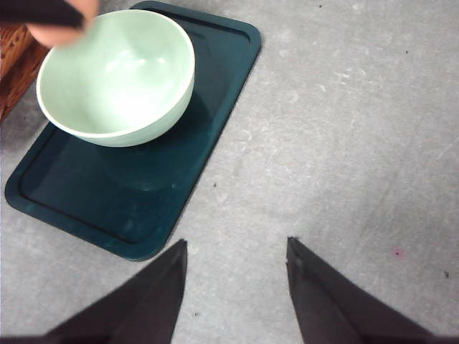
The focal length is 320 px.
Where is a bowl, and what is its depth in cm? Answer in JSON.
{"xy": [115, 89], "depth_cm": 31.9}
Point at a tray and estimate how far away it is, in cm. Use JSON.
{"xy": [120, 198], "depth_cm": 29.0}
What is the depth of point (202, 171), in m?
0.299
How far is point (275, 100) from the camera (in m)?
0.324
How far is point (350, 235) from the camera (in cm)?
26.6
